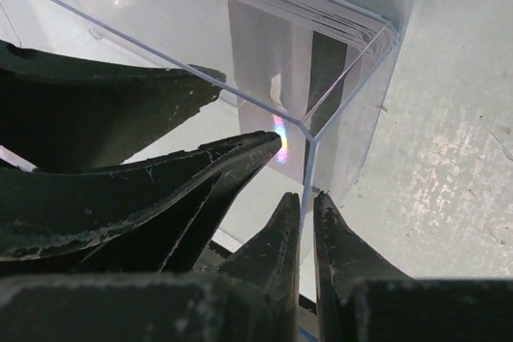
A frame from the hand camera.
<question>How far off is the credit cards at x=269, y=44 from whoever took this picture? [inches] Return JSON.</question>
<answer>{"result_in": 6.1}</answer>
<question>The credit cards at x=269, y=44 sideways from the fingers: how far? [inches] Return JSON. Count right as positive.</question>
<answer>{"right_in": -0.6}</answer>
